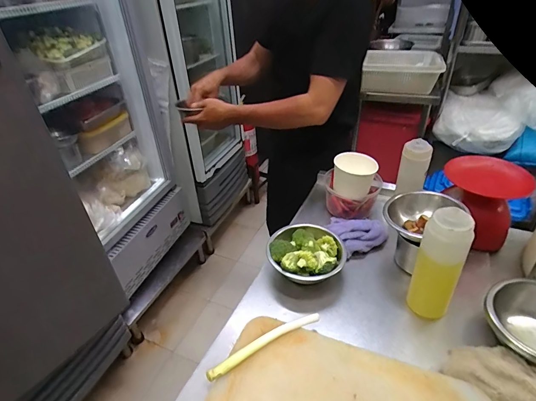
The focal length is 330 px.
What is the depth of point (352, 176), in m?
0.799
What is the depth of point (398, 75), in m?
1.613
